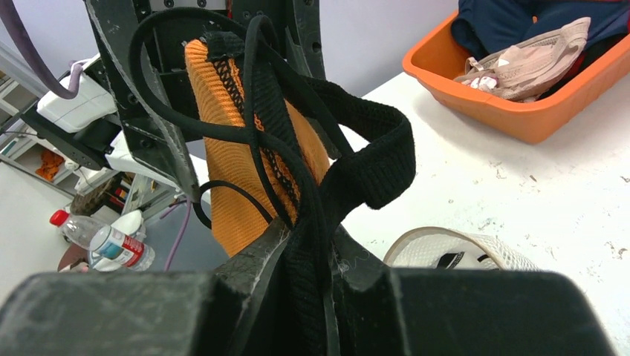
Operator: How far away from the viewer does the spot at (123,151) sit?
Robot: 48.3 cm.
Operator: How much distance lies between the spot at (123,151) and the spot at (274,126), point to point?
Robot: 46.1 cm.
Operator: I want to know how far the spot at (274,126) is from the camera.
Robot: 11.2 cm.
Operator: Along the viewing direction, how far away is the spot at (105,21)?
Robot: 16.0 cm.
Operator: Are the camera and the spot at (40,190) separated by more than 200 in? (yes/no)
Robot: No.
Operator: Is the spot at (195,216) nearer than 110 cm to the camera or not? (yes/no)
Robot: Yes.
